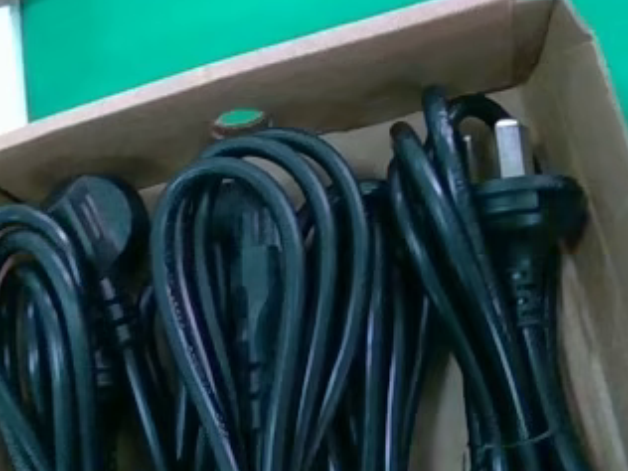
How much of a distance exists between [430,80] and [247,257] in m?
0.08

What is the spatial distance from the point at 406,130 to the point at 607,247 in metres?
0.06

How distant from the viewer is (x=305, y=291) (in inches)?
7.62

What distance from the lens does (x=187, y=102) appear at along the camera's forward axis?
0.758 ft

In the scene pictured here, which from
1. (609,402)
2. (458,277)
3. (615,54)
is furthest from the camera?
(615,54)

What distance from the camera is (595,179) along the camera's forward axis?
0.22 metres

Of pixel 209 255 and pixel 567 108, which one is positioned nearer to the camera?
pixel 209 255

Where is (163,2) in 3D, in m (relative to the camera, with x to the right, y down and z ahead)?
(-0.057, -0.088, 0.295)

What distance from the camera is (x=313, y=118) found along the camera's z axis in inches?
9.71

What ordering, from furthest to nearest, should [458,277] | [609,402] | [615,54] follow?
1. [615,54]
2. [609,402]
3. [458,277]

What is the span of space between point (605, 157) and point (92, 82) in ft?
0.60

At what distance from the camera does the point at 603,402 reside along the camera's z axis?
22.5 cm

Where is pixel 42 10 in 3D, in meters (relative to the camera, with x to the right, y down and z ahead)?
(-0.108, -0.089, 0.305)

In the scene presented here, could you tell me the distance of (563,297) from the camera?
233 millimetres

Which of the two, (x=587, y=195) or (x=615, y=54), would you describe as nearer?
(x=587, y=195)

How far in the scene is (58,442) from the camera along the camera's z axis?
210mm

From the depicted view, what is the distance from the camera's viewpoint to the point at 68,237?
22.2cm

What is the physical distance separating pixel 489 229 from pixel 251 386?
0.247ft

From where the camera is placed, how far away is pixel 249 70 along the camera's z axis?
0.22 meters

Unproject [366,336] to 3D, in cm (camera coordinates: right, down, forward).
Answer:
(1.3, 2.7, 20.9)

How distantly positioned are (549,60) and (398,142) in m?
0.05

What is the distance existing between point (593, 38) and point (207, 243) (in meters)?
0.11

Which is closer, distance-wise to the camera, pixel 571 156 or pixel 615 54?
pixel 571 156
